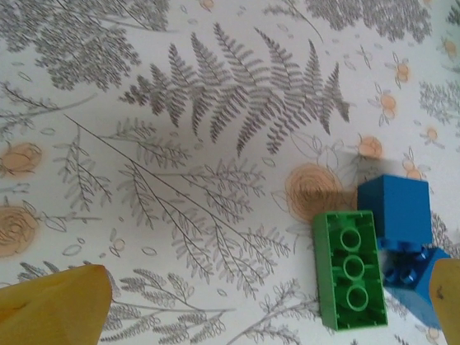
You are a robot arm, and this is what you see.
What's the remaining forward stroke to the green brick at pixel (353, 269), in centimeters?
7.2 cm
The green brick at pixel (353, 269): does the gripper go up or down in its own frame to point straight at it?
Down
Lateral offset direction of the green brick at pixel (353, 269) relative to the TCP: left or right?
Right
